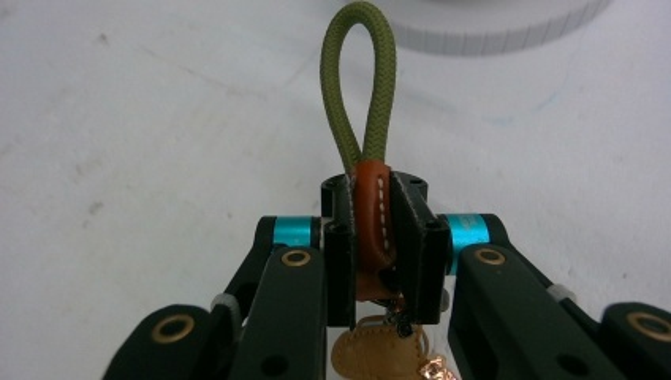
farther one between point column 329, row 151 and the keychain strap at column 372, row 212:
point column 329, row 151
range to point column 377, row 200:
0.10 metres
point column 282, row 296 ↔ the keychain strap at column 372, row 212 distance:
0.04 metres
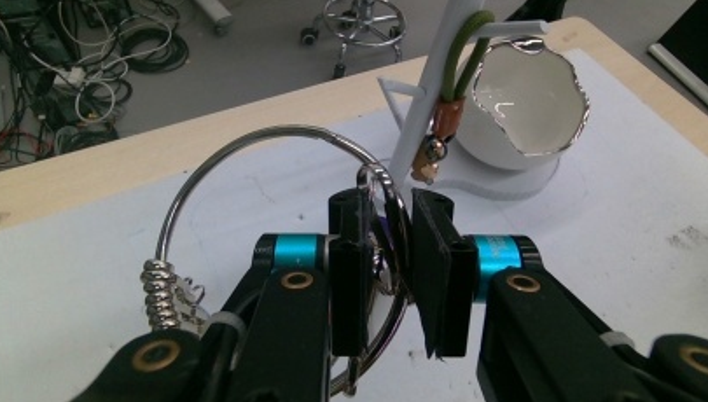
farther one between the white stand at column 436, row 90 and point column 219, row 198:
point column 219, row 198
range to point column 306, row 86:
1.35 metres
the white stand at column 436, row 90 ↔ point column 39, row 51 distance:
1.42 metres
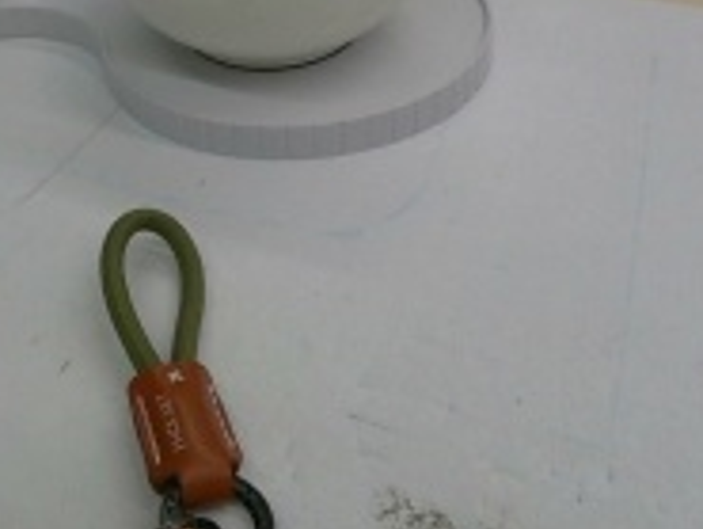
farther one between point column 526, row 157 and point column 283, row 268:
point column 526, row 157
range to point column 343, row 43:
0.31 metres
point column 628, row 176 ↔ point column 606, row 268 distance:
0.05 metres
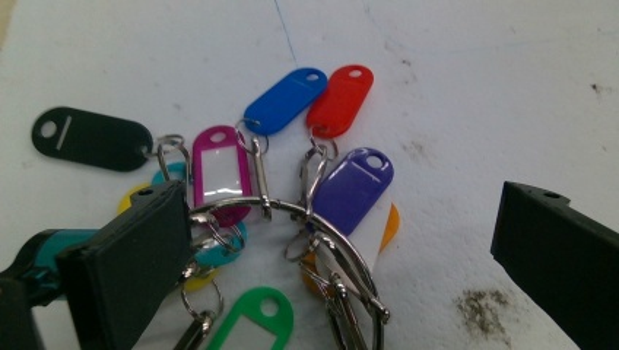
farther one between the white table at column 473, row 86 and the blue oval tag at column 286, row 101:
the white table
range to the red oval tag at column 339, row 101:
0.15 metres
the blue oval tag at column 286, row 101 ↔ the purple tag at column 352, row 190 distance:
0.05 metres
